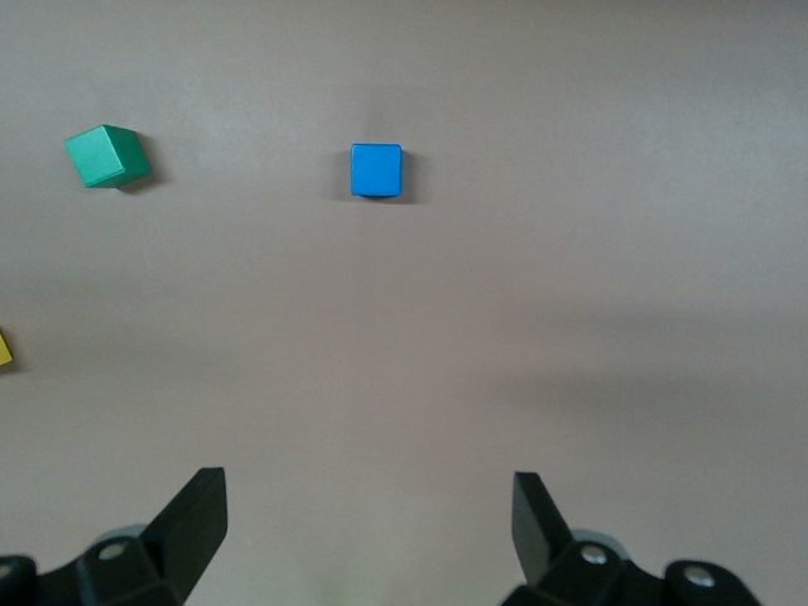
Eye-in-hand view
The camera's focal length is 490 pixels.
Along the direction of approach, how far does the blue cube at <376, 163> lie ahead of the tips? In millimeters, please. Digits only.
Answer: 334
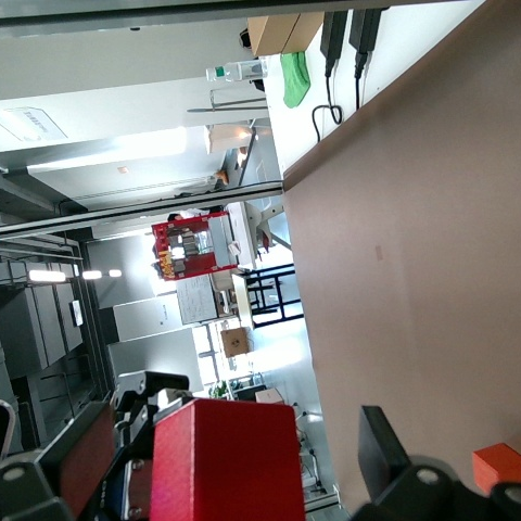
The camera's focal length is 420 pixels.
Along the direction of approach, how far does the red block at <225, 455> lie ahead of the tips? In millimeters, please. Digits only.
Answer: 7
